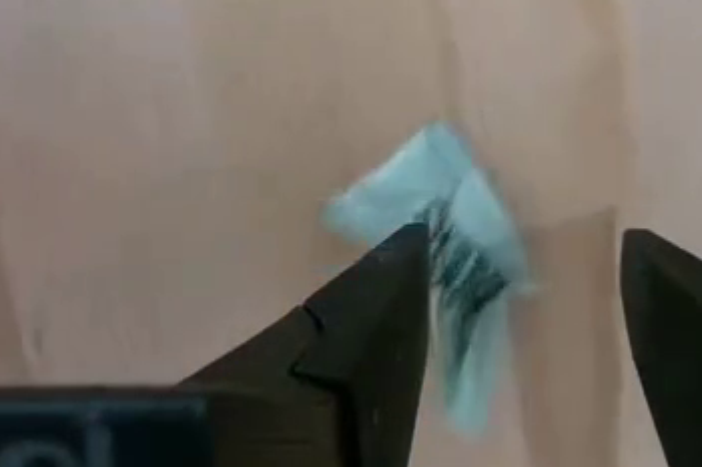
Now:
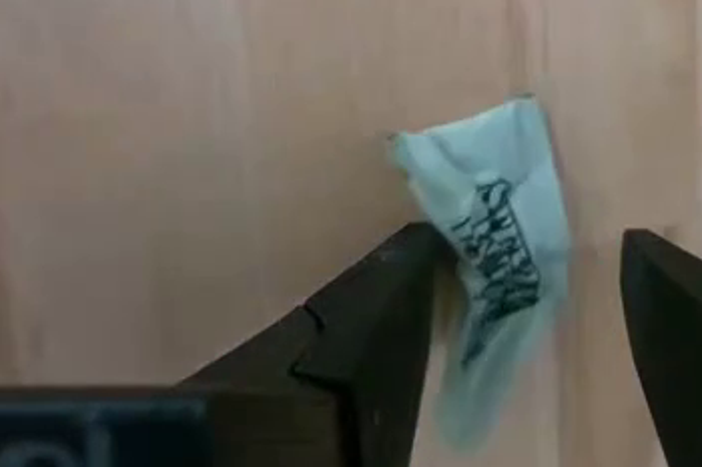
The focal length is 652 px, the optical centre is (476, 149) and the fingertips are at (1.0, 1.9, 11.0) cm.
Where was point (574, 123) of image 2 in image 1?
[509, 135]
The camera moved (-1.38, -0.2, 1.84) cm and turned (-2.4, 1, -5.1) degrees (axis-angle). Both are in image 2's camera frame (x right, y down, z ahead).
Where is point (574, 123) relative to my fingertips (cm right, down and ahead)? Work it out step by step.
Match in image 1: (509, 135)
Lens distortion: small
With the camera's turn undone = (509, 135) rotated by (2.4, -1, 5.1) degrees = (500, 110)
Parallax in x = 500 - 574 = -74 px
Pixels from centre = 500 - 476 = 24 px
Depth = (focal length * move right - pixels from centre * move ahead) / parallax = (652 * (-1.38) - 24 * 1.84) / (-74) = (-899.76 - 44.16) / (-74) = -943.92 / (-74) = 12.8 cm
Right of the camera = (x - centre x) * depth / focal length = (574 - 476) * 12.8 / 652 = 1.9 cm
Down from the camera = (y - centre y) * depth / focal length = (123 - 149) * 12.8 / 652 = -0.5 cm
Offset = (right, down, depth) - fingertips = (1.9, -0.5, 12.8) - (1.0, 1.9, 11.0) = (0.9, -2.4, 1.8) cm
Between the fingers? no
